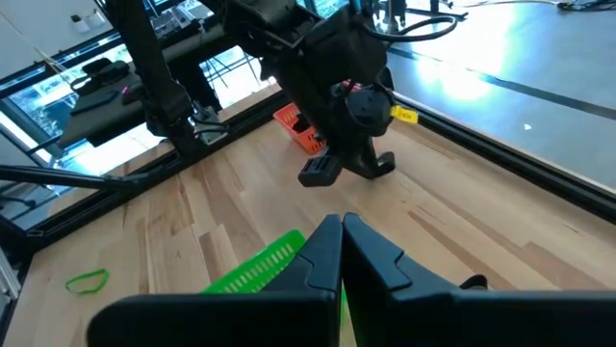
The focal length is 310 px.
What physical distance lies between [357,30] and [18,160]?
3.51 meters

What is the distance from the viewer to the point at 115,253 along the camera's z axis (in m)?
0.53

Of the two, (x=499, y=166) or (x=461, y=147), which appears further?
(x=461, y=147)

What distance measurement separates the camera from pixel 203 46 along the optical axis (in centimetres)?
87.1

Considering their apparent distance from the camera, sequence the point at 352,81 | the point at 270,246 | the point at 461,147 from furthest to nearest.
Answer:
the point at 461,147 → the point at 270,246 → the point at 352,81

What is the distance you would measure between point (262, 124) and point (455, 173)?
16.69 inches

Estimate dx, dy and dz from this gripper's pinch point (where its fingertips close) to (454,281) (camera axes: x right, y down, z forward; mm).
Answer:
(136, 94, 216)

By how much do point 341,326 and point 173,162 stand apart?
1.655 feet

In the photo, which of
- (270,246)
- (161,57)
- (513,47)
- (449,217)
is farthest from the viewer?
(513,47)

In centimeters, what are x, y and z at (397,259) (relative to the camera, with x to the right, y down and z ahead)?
(1.9, 1.9, 7.0)

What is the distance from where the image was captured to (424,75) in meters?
2.30

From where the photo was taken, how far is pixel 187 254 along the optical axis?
47.6 cm

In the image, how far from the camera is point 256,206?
507 mm

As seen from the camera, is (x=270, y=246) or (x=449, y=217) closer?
(x=270, y=246)

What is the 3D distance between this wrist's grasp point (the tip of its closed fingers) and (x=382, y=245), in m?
0.03

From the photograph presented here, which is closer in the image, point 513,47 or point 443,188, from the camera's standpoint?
point 443,188

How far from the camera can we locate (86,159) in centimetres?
284.0

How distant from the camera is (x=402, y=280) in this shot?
0.202 ft

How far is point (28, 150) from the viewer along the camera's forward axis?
8.751 feet

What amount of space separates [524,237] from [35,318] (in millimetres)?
687

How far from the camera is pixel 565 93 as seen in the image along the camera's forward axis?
1.71m

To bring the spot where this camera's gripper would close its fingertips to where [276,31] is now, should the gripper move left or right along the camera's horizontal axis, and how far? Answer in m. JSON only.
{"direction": "left", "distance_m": 0.050}

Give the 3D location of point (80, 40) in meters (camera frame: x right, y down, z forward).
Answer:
(-1.872, -1.068, 2.471)

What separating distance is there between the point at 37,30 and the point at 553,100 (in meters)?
3.52

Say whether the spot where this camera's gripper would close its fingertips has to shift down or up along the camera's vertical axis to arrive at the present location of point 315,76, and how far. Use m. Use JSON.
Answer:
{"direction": "up", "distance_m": 0.123}

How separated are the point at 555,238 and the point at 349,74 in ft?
0.90

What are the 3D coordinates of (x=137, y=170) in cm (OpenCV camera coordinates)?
(-39.4, -0.8, 69.0)
